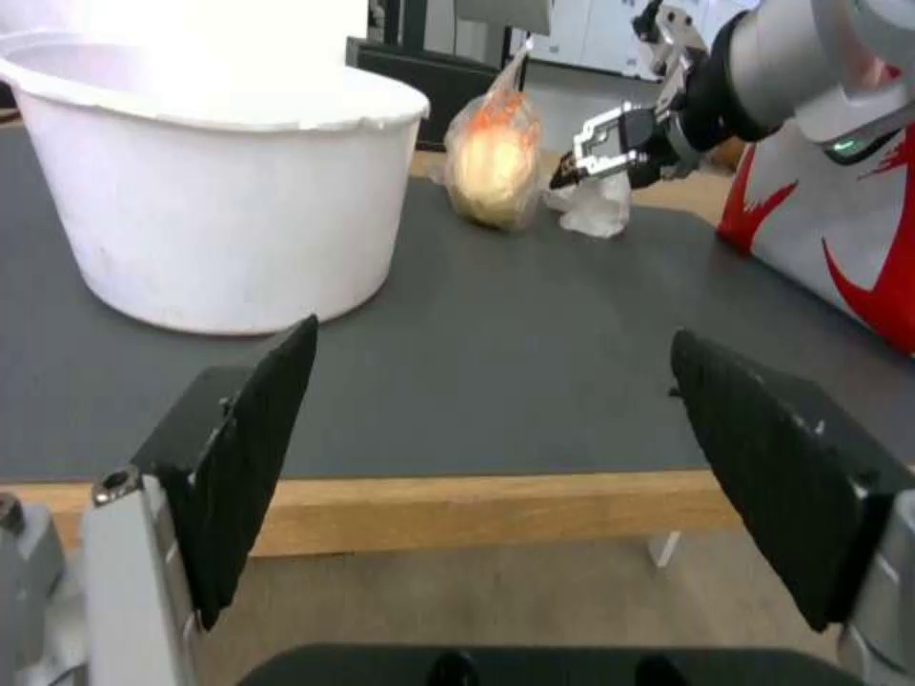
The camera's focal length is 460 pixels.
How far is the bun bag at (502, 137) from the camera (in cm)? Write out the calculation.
True size ≈ 8.2 cm
Edges: (446, 135), (540, 139)
Size in pixels = √((540 - 446)² + (139 - 135)²) = 94 px
Depth = focal length · true size / size in pixels = 460 · 8.2 / 94 = 40.1 cm
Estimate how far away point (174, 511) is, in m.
0.074
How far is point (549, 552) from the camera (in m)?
1.264
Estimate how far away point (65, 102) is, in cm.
16.7
